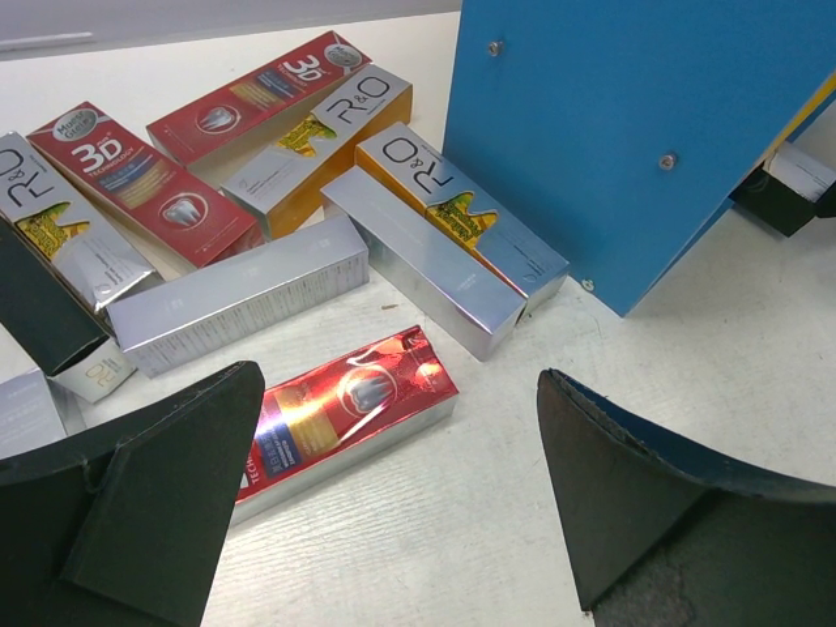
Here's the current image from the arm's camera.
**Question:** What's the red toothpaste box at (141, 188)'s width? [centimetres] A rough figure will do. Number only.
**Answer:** 6

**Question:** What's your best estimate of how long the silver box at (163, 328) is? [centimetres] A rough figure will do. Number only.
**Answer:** 16

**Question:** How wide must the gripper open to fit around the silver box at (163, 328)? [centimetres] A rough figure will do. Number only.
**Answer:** 5

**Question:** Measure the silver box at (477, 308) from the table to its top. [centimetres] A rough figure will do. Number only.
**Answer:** 4

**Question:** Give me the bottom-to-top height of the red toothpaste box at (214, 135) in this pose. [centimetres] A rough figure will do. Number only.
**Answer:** 4

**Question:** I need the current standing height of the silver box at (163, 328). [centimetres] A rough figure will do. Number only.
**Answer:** 4

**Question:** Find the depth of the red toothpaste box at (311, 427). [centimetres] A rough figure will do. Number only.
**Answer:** 30

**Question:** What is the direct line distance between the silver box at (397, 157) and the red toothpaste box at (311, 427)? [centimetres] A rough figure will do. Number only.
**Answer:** 22

